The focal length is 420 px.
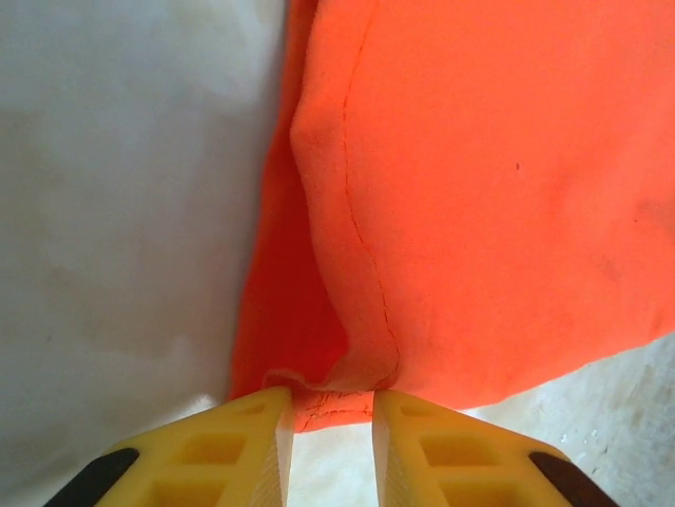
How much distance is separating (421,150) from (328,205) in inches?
1.38

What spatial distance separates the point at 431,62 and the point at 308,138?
0.045m

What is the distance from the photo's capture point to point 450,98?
0.378ft

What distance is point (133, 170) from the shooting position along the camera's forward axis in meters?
0.077

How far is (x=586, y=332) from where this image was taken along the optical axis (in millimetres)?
185

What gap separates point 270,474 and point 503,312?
0.378ft

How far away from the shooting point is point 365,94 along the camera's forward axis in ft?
0.326

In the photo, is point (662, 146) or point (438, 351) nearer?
point (438, 351)

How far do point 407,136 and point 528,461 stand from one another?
8.0 cm

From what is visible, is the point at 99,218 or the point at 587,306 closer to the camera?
the point at 99,218

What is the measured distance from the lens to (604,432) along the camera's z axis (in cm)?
28.2

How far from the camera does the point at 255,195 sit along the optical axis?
0.092 m

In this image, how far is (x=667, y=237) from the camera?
216 mm

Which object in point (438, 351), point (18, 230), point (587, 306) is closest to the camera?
point (18, 230)

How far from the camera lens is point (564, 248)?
16.4cm

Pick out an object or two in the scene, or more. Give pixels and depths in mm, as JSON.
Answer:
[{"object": "red-orange shorts", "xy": [475, 190], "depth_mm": 130}]

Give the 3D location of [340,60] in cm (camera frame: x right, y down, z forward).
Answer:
(0.2, -4.3, 9.1)

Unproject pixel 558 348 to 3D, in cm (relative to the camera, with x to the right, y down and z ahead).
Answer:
(9.7, 3.9, 17.6)
